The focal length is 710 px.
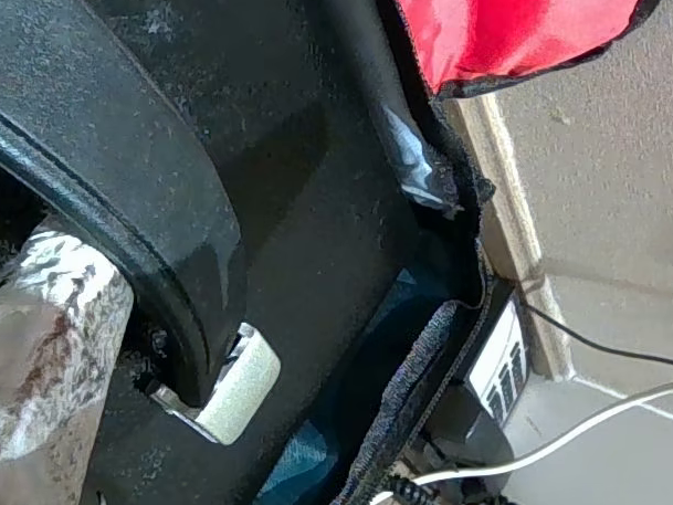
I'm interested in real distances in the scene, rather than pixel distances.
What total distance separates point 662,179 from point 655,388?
0.32 metres

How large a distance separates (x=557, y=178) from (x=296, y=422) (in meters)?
0.29

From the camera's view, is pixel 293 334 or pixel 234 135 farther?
pixel 293 334

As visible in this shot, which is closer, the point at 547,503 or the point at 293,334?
the point at 293,334

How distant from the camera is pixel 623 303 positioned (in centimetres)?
52.5

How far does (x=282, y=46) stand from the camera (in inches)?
6.21

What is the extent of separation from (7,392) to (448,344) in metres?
0.17

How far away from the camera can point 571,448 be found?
27.27 inches

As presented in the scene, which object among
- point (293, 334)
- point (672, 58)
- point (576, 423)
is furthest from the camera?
point (576, 423)

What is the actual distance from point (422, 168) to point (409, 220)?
24 mm

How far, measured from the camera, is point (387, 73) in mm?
183

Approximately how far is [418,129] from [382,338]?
6.7cm

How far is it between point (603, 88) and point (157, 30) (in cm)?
27.4

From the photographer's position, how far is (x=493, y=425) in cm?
56.0

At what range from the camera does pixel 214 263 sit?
0.12 metres

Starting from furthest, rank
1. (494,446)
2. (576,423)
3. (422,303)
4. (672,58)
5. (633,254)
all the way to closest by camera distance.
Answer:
(576,423)
(494,446)
(633,254)
(672,58)
(422,303)

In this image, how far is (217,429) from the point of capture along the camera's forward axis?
0.17m

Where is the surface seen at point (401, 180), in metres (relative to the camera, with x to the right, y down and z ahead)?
(0.020, -0.022, 0.217)

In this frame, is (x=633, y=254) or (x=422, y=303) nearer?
(x=422, y=303)

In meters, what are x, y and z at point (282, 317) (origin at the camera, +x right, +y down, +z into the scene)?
(-0.013, 0.017, 0.184)

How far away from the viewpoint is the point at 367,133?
0.20m

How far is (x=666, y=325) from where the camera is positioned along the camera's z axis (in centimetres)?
51.7

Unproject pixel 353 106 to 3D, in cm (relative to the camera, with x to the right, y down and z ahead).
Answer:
(0.5, -3.8, 18.6)
